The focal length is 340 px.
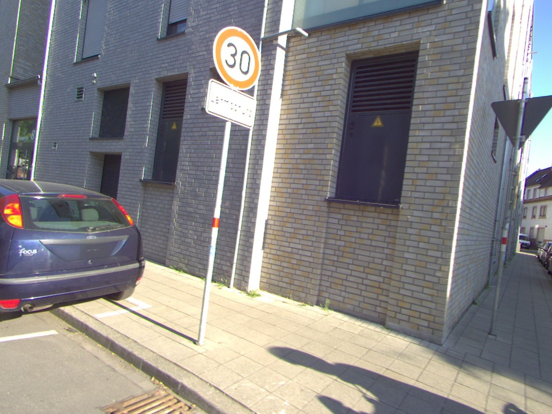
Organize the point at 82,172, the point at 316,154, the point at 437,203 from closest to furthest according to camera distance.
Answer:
the point at 437,203, the point at 316,154, the point at 82,172

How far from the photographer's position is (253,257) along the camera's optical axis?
5.78 metres

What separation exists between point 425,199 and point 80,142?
909cm

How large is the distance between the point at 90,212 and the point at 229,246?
2.39 m

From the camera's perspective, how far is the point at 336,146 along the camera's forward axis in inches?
212

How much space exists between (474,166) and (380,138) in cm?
146

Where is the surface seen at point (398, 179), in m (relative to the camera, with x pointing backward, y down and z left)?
(-4.90, -0.39, -1.79)

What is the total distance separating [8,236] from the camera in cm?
336

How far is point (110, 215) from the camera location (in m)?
4.15

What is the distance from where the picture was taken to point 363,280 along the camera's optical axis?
4.96 meters

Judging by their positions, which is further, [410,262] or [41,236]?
[410,262]

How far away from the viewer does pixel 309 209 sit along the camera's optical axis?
5518 millimetres

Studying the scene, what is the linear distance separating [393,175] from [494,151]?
4365mm

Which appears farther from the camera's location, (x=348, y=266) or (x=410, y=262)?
(x=348, y=266)

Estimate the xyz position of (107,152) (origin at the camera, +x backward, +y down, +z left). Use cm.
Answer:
(-876, -131, 420)

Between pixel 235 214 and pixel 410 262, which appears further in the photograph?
pixel 235 214

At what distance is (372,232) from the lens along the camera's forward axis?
4.97 m

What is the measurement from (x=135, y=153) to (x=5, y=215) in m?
4.59

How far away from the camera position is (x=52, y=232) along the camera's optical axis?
355 centimetres

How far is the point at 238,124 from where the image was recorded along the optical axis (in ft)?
12.1

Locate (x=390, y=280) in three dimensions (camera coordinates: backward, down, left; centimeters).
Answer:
(-473, 100, -162)

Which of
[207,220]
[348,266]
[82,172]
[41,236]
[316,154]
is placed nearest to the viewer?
[41,236]

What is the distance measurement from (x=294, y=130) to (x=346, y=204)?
1575 mm
